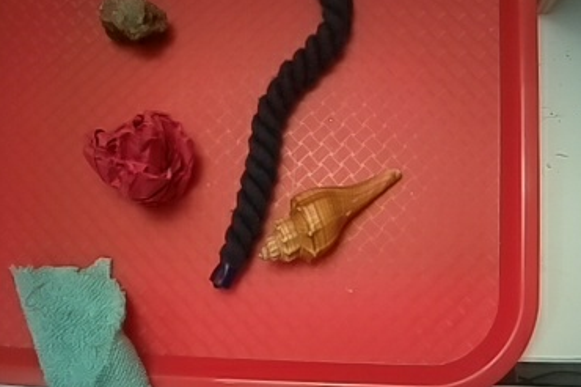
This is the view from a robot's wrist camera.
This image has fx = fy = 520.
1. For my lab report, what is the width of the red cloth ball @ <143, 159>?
It's about 4.9 centimetres across.
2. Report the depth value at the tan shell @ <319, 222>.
The tan shell @ <319, 222> sits about 26.3 centimetres away.
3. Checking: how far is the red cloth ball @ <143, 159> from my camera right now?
26.1 centimetres, roughly.
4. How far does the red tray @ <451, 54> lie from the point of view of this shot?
29.8 centimetres from the camera.
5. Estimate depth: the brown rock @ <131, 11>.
It's 27.4 centimetres away.
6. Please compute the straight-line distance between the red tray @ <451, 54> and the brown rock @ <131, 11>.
roughly 18.0 centimetres
